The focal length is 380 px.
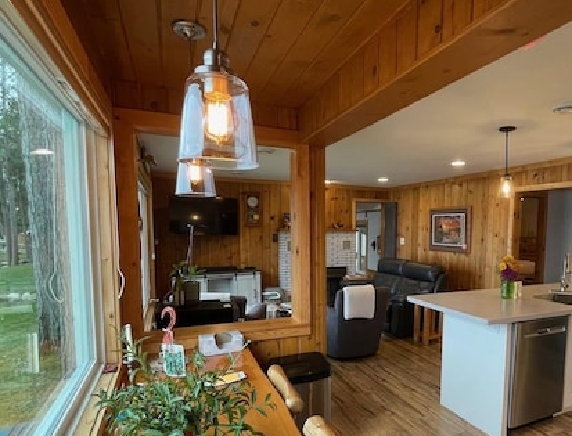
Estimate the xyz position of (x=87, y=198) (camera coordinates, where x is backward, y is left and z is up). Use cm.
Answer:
(-195, 89, 7)

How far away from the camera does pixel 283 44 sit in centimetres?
184

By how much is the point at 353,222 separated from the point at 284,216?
144cm

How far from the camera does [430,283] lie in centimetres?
531

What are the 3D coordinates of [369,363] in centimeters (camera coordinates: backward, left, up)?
(-411, -95, -166)

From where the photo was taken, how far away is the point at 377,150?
4118 millimetres

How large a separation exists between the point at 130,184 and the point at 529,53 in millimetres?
2175

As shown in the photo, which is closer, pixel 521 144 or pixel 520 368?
pixel 520 368

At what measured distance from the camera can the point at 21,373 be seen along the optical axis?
1.16 meters

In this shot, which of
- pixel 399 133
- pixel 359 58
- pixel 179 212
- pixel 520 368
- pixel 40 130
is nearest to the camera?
pixel 40 130

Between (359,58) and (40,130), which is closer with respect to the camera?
(40,130)

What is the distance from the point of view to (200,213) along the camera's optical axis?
642 cm

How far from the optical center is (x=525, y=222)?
6.56m

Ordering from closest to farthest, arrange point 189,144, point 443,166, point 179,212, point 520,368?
point 189,144 < point 520,368 < point 443,166 < point 179,212

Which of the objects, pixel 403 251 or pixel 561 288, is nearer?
pixel 561 288

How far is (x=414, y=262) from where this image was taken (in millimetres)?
6333

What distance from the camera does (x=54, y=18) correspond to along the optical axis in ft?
3.86

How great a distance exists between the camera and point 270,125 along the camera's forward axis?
268 cm

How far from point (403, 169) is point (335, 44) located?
381 centimetres

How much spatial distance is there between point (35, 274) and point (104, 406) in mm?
485

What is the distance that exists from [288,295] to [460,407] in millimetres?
4347

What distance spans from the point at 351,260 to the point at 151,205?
13.5 feet

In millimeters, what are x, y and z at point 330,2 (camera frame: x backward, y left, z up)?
(-1474, -174, 774)
